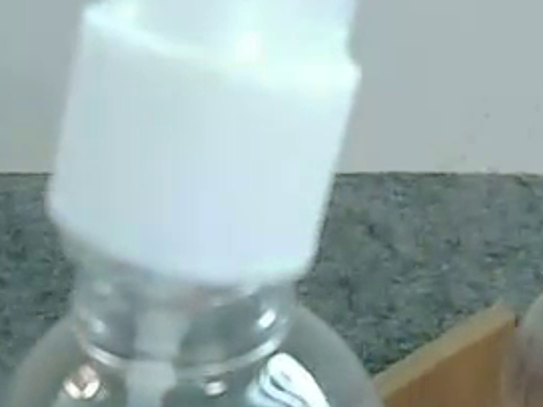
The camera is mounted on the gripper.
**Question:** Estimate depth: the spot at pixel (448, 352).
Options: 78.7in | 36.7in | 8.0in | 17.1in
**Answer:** 8.0in

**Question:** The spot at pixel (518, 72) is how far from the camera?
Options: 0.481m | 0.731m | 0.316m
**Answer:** 0.316m

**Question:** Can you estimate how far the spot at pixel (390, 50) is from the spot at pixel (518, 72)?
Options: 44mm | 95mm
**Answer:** 44mm

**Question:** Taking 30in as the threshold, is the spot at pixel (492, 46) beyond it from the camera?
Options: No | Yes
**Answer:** No

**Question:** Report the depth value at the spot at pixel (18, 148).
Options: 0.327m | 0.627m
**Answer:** 0.327m

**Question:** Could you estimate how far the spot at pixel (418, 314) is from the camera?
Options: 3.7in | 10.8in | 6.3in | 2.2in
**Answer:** 10.8in

